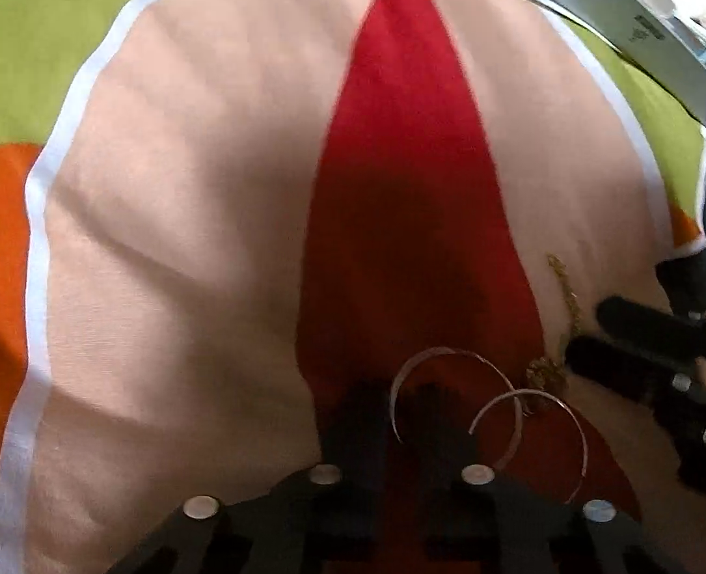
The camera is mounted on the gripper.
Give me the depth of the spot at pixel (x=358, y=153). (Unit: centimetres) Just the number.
11.9

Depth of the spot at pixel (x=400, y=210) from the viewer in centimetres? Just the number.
12.3

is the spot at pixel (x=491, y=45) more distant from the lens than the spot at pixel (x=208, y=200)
Yes.

